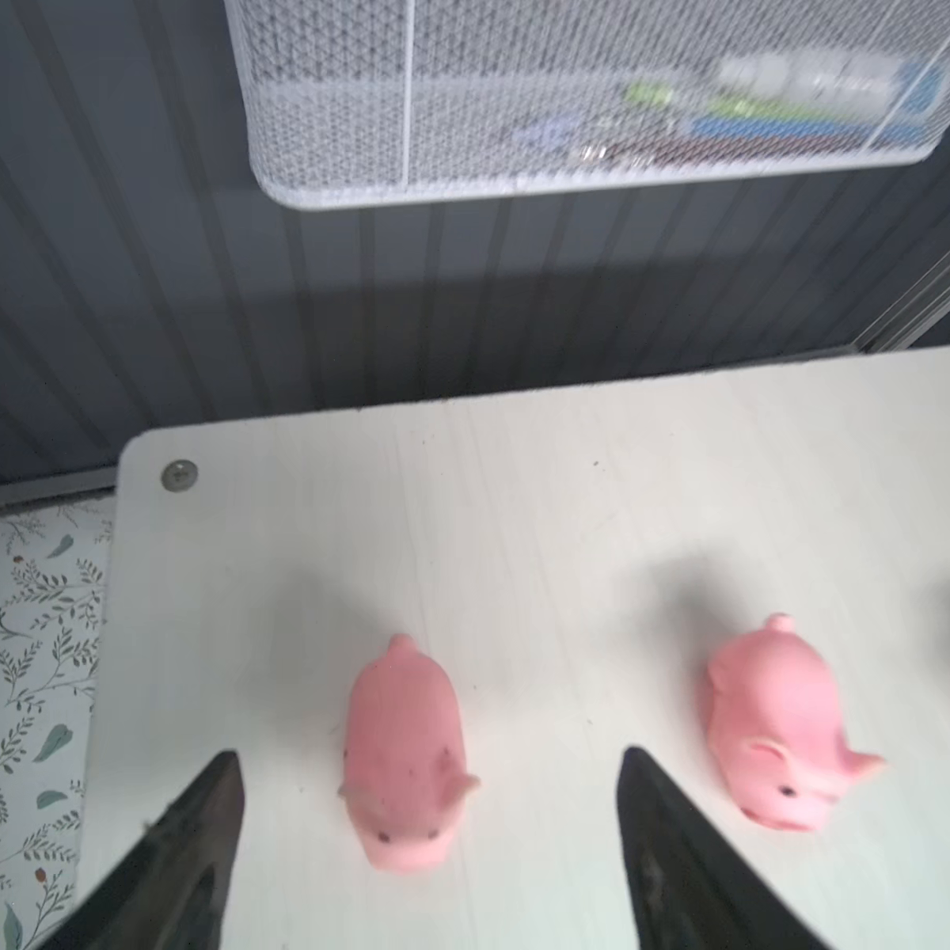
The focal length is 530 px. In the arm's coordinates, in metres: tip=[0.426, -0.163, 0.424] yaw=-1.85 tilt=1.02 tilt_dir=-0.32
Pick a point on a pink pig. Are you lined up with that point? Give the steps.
Pink pig: at (789, 766)
Where the gripper would land, going straight down: (414, 793)
Error right in the picture: about 0.093 m
Error up in the picture: about 0.005 m
Picture right, in the arm's axes = (cos(yaw), sin(yaw)) = (cos(-1.85), sin(-1.85)) = (-0.276, -0.961)
Picture up, in the arm's axes = (-sin(yaw), cos(yaw)) = (0.961, -0.276)
Move = error right * picture right + error up * picture up = 0.093 * (-0.276, -0.961) + 0.005 * (0.961, -0.276) = (-0.021, -0.091) m
Target = tip + move = (0.426, -0.163) + (-0.021, -0.091) = (0.405, -0.254) m
Distance to move = sqrt((-0.021)^2 + (-0.091)^2) = 0.093 m
Lined up (within 0.02 m)? 0.093 >= 0.02, so no
